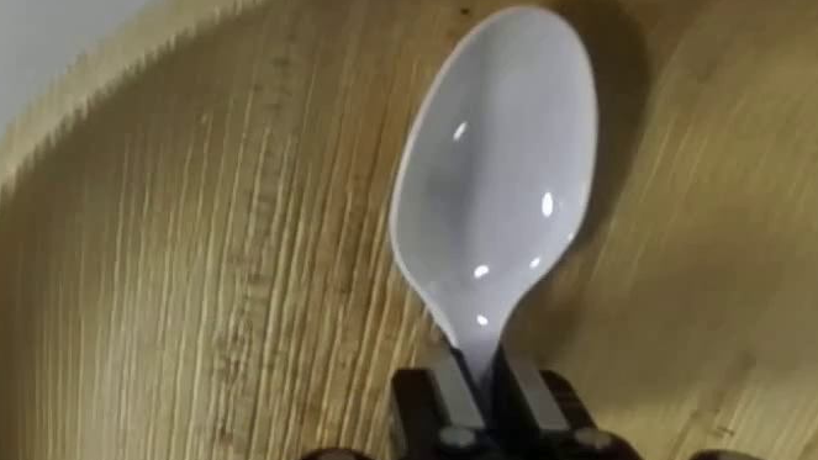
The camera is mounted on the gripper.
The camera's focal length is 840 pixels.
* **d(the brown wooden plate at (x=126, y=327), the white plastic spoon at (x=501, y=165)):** 81 mm
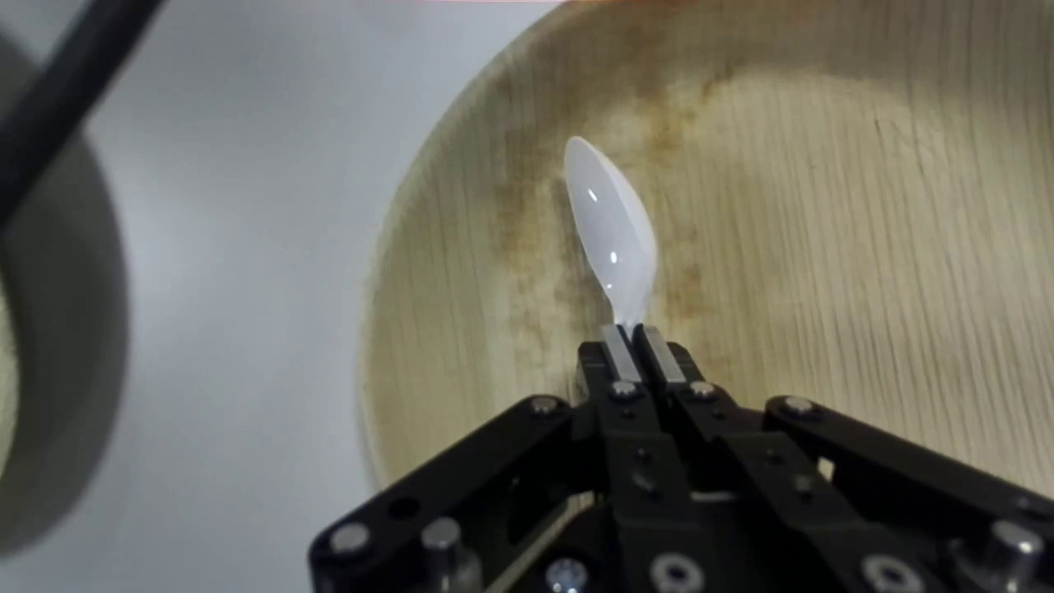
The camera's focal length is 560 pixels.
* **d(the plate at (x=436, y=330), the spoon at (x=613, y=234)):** 67 mm
